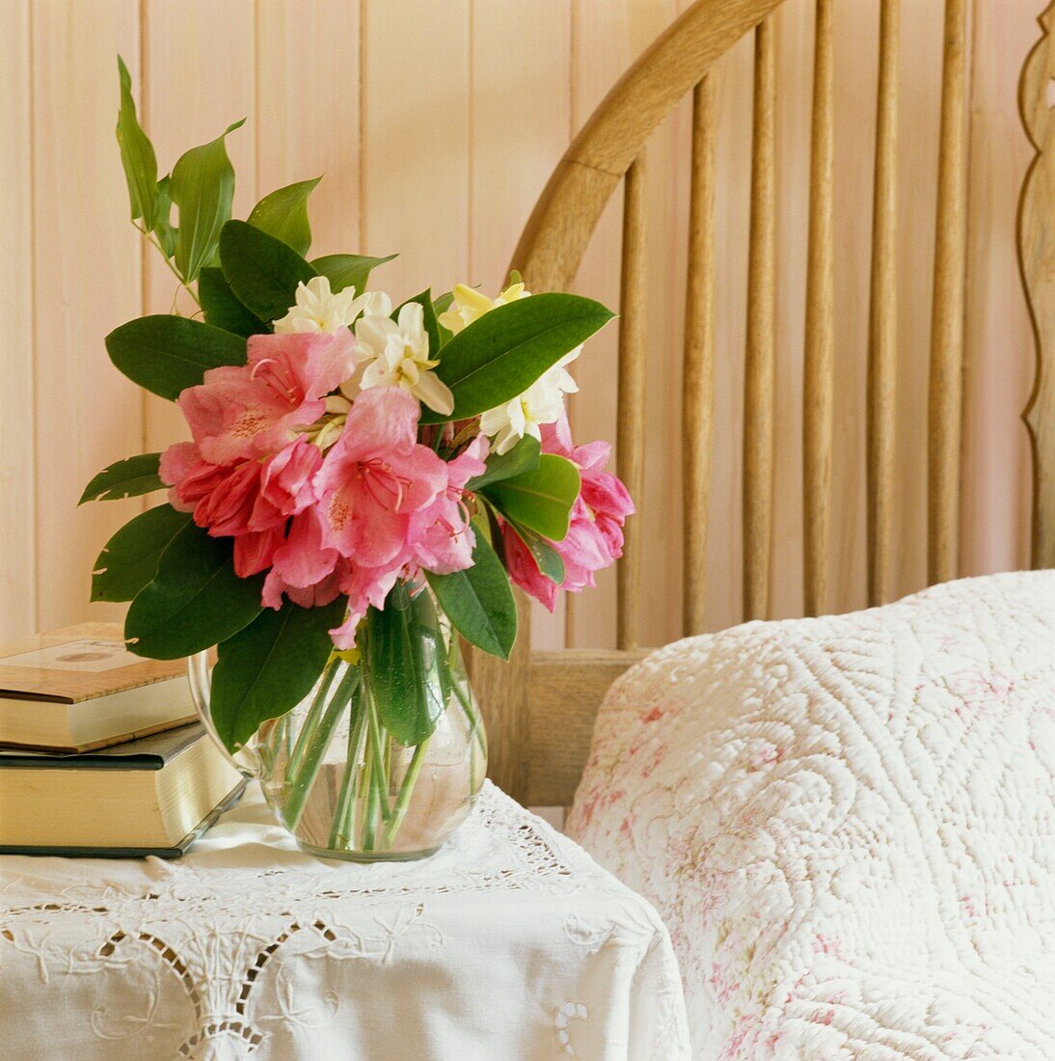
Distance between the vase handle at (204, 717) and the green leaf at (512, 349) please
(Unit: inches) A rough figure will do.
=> Approx. 11 inches
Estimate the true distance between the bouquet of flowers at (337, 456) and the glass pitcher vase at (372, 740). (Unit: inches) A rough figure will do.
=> Approx. 7 inches
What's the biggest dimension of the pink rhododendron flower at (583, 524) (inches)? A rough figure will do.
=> Approx. 4 inches
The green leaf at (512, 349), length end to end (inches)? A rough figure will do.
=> Approx. 4 inches
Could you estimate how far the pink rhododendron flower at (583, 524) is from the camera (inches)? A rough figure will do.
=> Approx. 36 inches
